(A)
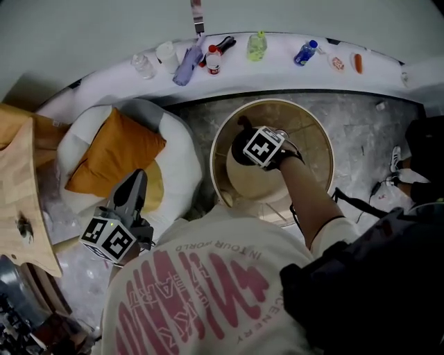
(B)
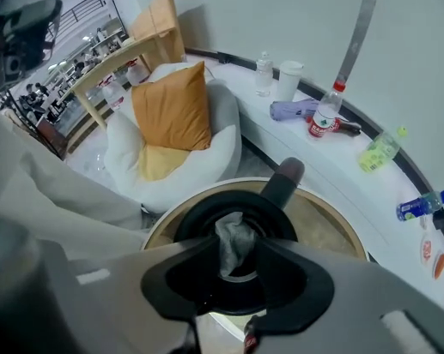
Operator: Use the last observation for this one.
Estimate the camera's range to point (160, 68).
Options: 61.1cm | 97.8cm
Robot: 61.1cm
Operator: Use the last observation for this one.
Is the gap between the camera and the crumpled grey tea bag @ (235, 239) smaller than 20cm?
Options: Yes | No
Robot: Yes
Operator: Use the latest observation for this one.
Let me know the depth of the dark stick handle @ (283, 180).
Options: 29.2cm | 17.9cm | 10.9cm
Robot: 10.9cm
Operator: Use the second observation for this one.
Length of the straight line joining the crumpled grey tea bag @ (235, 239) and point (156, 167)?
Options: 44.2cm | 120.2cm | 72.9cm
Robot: 72.9cm
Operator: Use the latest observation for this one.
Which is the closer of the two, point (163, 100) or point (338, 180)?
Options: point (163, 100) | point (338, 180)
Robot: point (338, 180)
